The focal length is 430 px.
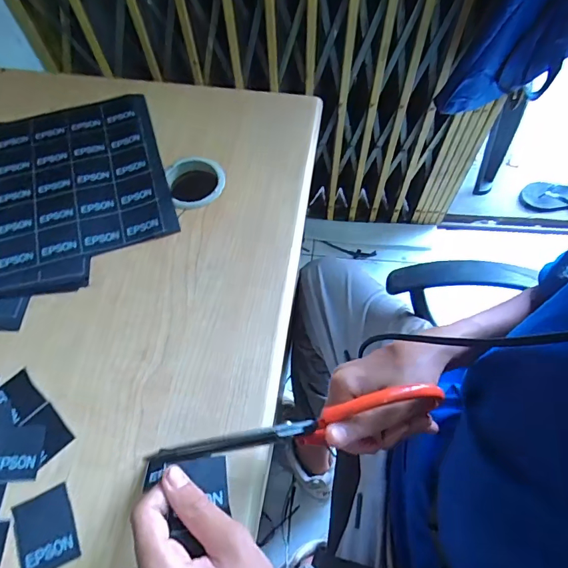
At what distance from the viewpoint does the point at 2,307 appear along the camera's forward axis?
15.46 inches

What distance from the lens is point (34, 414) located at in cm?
35.0

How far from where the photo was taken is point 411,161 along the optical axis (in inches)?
41.87

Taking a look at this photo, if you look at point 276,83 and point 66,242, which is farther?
point 276,83

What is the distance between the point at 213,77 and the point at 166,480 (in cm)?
85.8

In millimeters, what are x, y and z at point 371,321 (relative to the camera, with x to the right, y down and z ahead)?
(139, 59, 674)

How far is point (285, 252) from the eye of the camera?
411 mm

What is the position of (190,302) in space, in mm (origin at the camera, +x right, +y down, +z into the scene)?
(-86, 17, 396)

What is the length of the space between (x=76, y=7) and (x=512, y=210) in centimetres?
129.7

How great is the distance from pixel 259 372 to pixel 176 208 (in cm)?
18.7

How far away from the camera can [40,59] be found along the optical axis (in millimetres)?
881

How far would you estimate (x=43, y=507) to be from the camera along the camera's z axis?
32.2 centimetres

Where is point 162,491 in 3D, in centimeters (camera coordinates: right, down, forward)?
(-7.4, 12.6, 26.8)

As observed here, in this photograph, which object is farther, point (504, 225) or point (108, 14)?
point (504, 225)

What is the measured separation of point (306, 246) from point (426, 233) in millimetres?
358

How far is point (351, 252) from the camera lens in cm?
123.9

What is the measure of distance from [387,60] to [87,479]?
808 mm

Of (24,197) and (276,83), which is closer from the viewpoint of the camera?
(24,197)

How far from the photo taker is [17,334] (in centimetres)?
38.1

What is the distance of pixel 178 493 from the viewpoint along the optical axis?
0.266 meters

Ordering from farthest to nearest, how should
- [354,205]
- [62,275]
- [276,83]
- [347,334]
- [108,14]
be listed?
[354,205] → [276,83] → [108,14] → [347,334] → [62,275]

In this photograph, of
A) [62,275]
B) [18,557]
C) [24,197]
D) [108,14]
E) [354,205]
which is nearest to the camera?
[18,557]

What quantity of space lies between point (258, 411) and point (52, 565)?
0.171 metres
